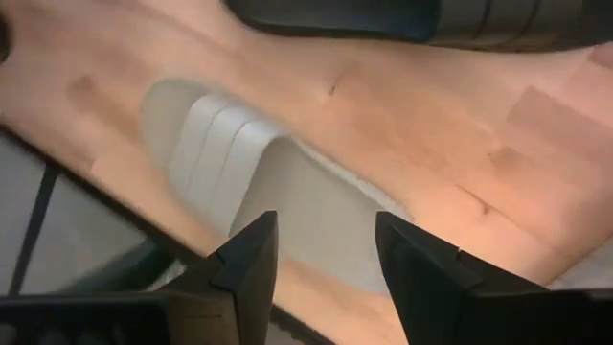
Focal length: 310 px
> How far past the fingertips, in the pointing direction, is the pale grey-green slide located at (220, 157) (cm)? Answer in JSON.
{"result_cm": 13.0}
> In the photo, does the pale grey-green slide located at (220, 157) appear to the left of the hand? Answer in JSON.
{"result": true}
